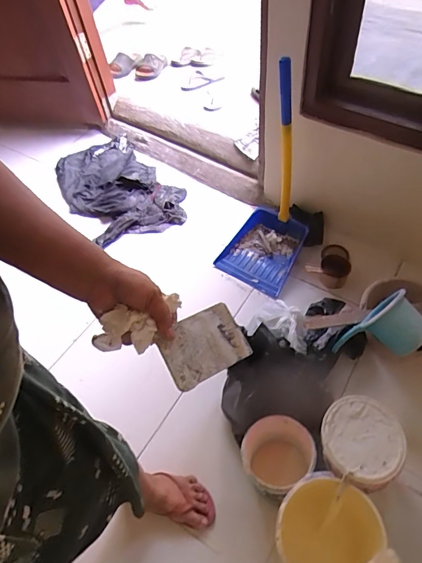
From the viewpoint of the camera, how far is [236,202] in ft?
4.841

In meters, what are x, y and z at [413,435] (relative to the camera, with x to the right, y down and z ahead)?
(0.578, 0.438, 1.092)

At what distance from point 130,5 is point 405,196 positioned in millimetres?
1686

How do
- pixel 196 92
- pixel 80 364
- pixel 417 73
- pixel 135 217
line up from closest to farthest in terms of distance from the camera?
1. pixel 80 364
2. pixel 135 217
3. pixel 196 92
4. pixel 417 73

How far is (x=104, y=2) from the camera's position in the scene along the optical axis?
74.08 inches

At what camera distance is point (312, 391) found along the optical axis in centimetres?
104.5

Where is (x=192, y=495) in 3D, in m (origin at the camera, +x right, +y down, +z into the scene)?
(-0.041, 0.504, 0.943)

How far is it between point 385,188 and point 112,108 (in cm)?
120.0

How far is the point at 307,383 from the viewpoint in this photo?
105.4 cm

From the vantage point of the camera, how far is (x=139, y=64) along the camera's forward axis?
168.9 cm

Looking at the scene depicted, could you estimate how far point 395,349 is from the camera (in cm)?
90.8

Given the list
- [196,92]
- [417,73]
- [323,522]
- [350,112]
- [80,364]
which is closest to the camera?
[323,522]

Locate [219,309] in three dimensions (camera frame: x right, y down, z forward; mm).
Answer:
(12, 37, 508)

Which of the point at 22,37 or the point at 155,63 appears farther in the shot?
the point at 155,63

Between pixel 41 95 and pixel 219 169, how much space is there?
0.892 metres

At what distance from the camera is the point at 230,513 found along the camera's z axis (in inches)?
39.63

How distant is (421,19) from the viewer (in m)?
1.962

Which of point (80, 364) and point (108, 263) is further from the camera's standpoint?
point (80, 364)

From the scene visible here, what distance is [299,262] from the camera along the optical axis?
1333 mm

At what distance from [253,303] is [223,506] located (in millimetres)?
579

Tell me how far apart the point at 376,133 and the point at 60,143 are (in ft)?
4.707

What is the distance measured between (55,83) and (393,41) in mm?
1758

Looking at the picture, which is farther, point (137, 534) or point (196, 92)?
point (196, 92)
